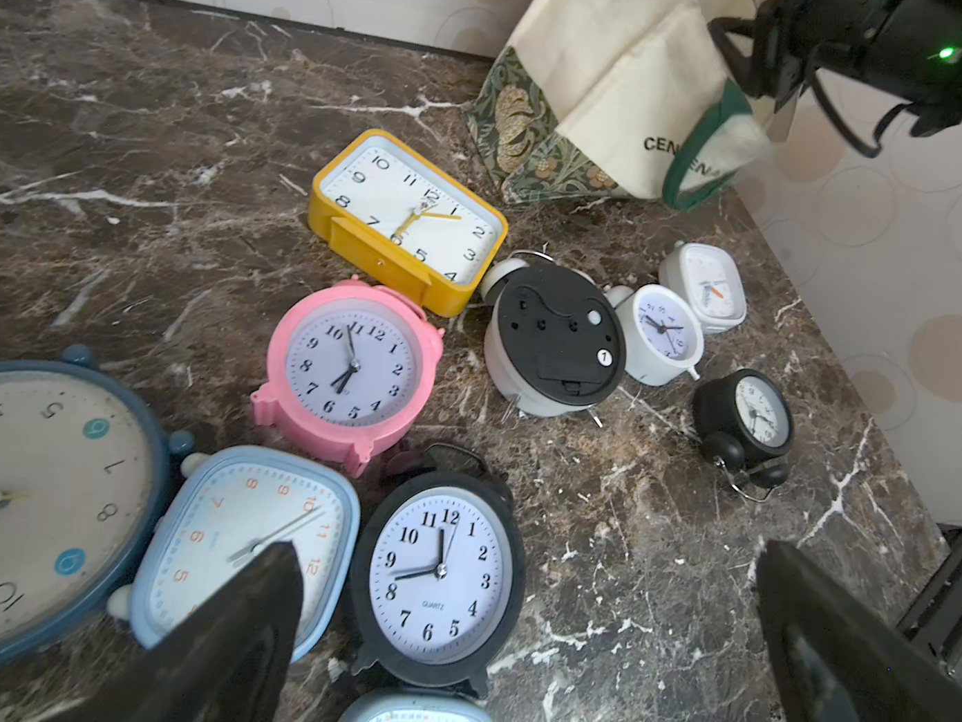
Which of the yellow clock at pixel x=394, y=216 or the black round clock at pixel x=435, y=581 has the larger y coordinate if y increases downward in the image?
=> the black round clock
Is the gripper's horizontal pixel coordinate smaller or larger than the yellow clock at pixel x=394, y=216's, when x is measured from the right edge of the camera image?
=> smaller
